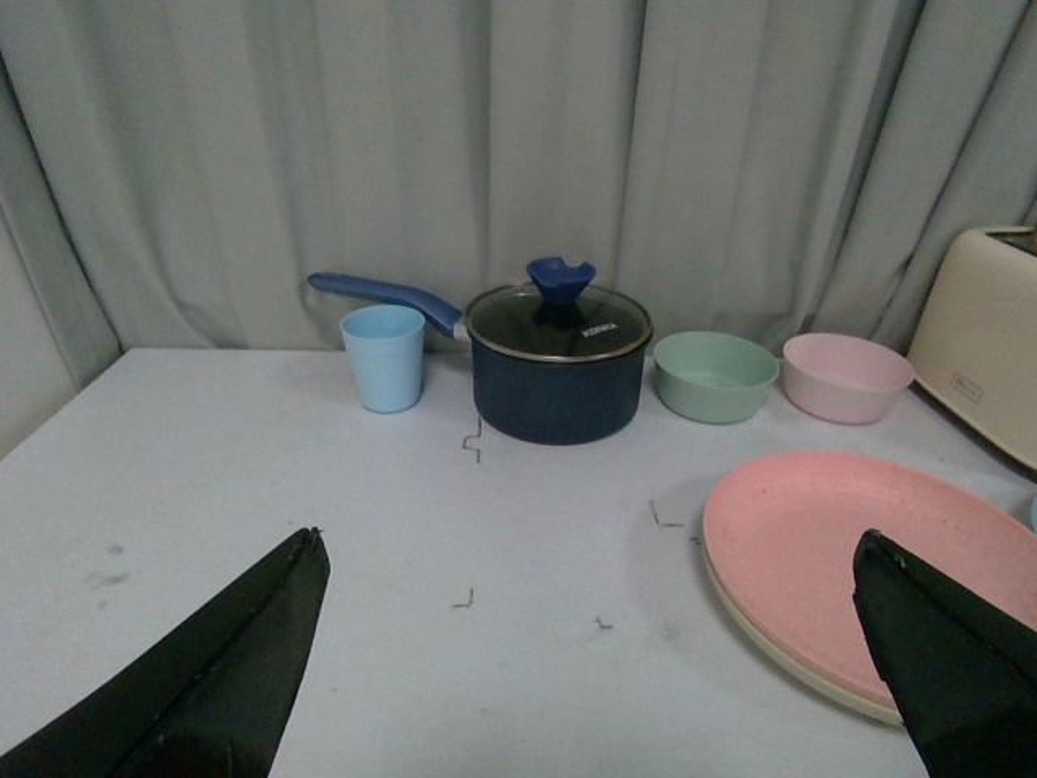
Hey, how wide's the green bowl at (721,393), in meters? Tell me briefly.
=> Approximately 0.114 m.
Jaw opening for the light blue cup at (379,347), in meters? Tell me briefly.
=> The light blue cup at (379,347): about 0.064 m.
How far back from the lens is the pink bowl at (859,373), in meters? Tell me briefly.
=> About 0.667 m from the camera.
From the image, estimate how long the light blue cup at (379,347) really is. Use meters. Tell me briefly.
=> Roughly 0.102 m at its longest.
What's the camera depth reading for the green bowl at (721,393), in meters? Tell me briefly.
=> Roughly 0.580 m.
